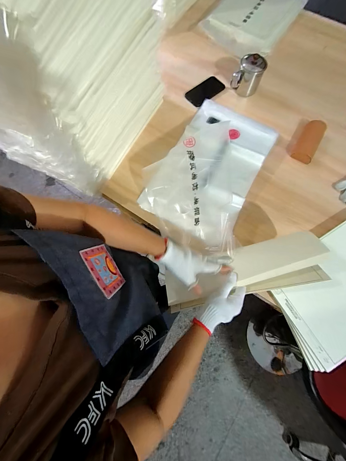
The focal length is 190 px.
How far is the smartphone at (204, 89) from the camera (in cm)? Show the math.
Edges: (189, 102), (220, 81)
Real span across the view ≈ 14.3 cm
Span in pixels = sqrt((220 - 189)^2 + (102 - 81)^2) = 37 px
Distance from the camera = focal length * real span / span in pixels = 190 * 14.3 / 37 = 73.4 cm
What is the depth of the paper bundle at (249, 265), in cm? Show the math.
Edges: (166, 285), (328, 252)
Real span across the view ≈ 39.9 cm
Span in pixels = sqrt((328 - 166)^2 + (285 - 252)^2) = 165 px
Distance from the camera = focal length * real span / span in pixels = 190 * 39.9 / 165 = 45.9 cm
